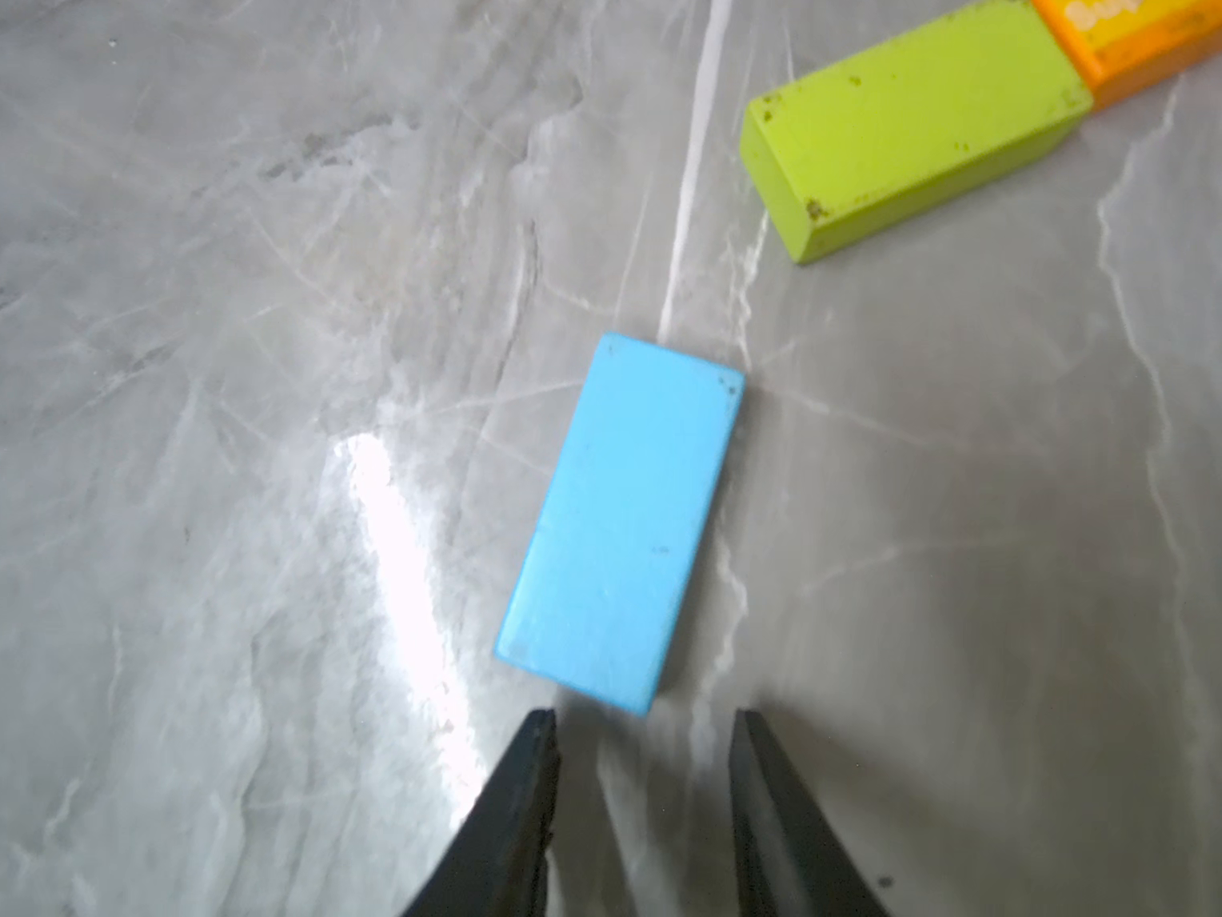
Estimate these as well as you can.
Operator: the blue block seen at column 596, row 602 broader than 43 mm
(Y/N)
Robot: N.
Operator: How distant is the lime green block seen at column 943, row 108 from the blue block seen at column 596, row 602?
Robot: Roughly 110 mm.
